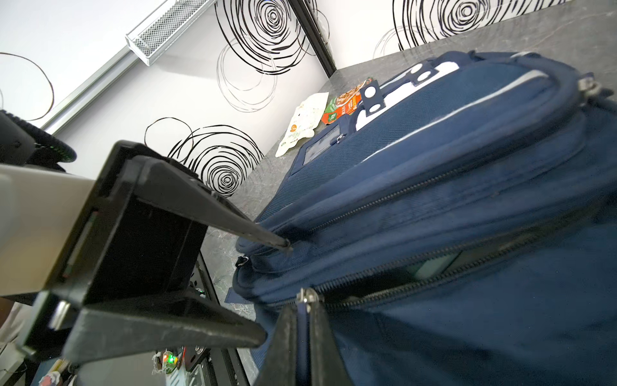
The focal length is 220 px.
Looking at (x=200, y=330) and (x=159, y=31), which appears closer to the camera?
(x=200, y=330)

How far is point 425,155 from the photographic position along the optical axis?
106 mm

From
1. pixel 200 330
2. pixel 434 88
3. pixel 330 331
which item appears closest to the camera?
pixel 330 331

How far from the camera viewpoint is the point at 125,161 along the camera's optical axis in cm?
11.7

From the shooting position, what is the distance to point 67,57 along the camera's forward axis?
0.47 meters

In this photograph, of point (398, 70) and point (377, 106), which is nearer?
point (377, 106)

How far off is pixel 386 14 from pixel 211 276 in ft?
2.49

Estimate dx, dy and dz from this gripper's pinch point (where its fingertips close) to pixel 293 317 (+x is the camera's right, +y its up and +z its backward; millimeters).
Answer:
(-2, 6, 13)

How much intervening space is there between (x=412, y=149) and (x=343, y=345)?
11.1cm

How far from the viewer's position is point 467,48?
412 mm

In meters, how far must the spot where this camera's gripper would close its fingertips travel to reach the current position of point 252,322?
0.03

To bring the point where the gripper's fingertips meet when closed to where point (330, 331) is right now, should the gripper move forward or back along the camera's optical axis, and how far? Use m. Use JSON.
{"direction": "back", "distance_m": 0.021}

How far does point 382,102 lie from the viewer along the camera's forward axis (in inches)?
10.34

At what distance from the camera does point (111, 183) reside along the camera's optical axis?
0.11 metres

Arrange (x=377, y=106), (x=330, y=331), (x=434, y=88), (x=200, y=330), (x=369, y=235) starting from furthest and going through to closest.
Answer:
(x=377, y=106), (x=434, y=88), (x=369, y=235), (x=200, y=330), (x=330, y=331)

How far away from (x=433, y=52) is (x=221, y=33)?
55.7 cm

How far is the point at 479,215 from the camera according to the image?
97 mm

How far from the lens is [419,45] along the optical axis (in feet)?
1.75

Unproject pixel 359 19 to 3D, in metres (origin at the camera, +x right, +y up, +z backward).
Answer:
(0.170, 0.478, -0.640)

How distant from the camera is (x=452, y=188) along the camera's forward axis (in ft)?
0.33

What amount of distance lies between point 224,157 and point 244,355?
52.9cm

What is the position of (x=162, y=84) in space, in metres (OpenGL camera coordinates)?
(-0.369, 0.265, -0.567)

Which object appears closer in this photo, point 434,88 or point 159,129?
point 434,88

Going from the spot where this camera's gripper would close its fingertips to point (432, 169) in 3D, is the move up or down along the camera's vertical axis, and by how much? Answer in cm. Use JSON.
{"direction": "up", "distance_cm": 6.0}

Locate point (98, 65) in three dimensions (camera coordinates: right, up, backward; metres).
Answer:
(-0.466, 0.270, -0.491)

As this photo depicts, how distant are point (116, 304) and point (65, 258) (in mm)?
30

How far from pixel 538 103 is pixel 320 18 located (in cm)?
82.2
